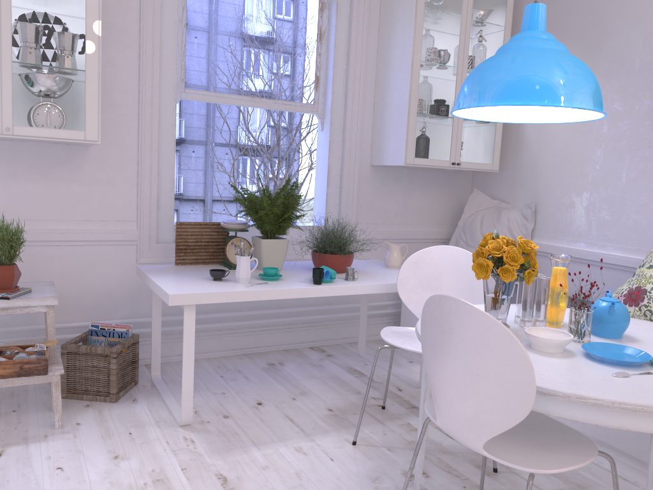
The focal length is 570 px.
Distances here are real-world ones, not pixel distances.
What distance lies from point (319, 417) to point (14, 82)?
81.1 inches

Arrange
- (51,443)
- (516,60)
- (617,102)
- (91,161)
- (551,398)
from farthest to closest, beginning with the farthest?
(617,102)
(91,161)
(51,443)
(516,60)
(551,398)

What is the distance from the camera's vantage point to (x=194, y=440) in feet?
7.86

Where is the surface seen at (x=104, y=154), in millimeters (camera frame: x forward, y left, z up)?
(3099, 1214, 498)

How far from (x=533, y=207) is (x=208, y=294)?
2.42 m

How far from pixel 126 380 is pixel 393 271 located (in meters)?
1.54

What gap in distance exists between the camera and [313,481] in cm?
212

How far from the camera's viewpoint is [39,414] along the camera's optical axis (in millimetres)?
2563

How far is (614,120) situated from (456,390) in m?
2.54

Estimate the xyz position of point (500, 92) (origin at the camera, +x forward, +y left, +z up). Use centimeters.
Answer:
(196, -60, 53)

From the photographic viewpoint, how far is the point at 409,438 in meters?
2.53

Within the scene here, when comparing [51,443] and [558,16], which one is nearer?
[51,443]

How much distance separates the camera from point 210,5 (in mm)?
3407

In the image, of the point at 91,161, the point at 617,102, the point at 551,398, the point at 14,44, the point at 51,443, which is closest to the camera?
the point at 551,398

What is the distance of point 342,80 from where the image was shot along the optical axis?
3.77 meters

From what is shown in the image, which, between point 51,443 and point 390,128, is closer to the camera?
point 51,443

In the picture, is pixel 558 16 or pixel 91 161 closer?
pixel 91 161

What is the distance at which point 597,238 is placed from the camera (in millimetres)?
3442

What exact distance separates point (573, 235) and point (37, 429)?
124 inches

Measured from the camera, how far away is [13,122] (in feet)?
8.31

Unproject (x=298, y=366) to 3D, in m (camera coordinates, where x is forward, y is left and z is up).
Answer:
(3.40, 0.17, -0.73)

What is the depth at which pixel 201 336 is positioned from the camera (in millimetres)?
3486

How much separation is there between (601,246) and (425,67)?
1533 mm
